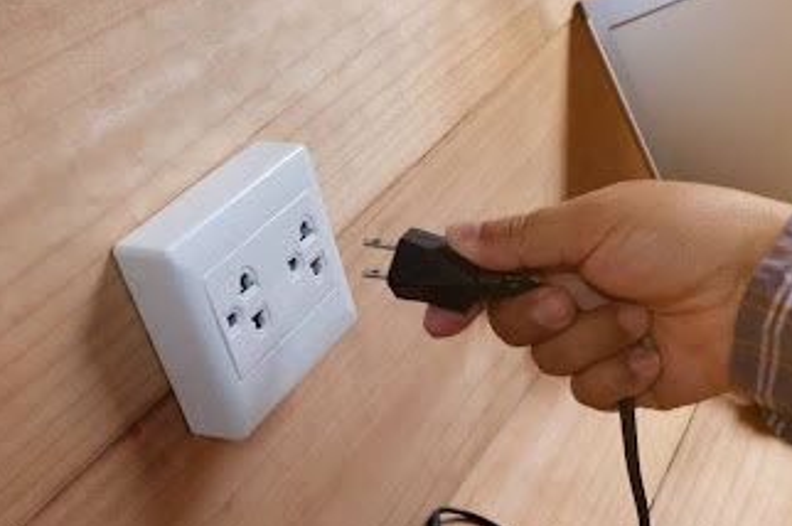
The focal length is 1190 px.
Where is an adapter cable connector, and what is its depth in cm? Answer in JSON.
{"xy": [443, 274], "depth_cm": 50.5}
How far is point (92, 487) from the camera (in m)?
0.417
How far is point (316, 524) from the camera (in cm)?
54.1
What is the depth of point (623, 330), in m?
0.576
